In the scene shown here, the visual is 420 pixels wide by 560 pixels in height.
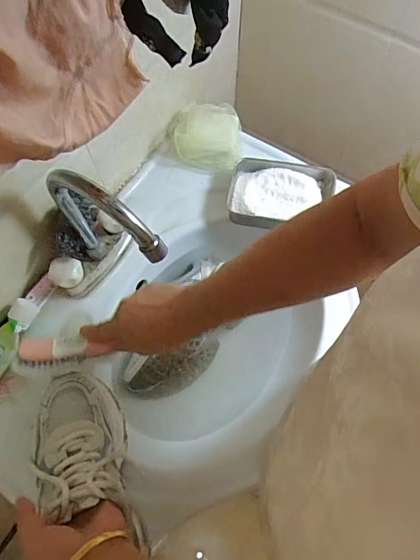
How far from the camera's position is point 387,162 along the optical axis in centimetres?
67.7

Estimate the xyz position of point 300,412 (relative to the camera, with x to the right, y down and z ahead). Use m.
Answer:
(0.068, 0.099, 0.309)

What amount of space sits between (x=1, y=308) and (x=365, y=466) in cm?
51.0

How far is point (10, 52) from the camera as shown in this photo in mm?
224

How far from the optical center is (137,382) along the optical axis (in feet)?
1.820

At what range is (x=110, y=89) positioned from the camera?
0.983 ft

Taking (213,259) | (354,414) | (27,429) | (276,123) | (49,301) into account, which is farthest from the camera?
(276,123)

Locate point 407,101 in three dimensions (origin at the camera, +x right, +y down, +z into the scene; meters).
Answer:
(0.281, -0.253, 0.587)

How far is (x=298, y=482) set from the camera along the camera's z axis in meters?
0.252

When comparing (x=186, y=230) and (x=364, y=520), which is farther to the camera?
(x=186, y=230)

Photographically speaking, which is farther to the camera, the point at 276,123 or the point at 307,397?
the point at 276,123

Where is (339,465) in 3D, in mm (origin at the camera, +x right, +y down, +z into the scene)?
(66, 95, 211)

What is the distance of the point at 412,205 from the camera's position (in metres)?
0.259

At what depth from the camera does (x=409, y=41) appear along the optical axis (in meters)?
0.534

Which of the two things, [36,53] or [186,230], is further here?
[186,230]

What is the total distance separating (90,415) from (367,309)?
339 millimetres

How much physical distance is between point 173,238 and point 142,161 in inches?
5.52

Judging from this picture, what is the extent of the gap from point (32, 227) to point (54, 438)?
0.821 feet

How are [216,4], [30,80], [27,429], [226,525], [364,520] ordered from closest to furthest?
[364,520], [30,80], [216,4], [226,525], [27,429]

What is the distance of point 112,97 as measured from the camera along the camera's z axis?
0.997 feet

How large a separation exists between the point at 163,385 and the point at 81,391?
0.131m

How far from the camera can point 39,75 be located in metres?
0.256

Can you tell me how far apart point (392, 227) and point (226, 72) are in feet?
1.834
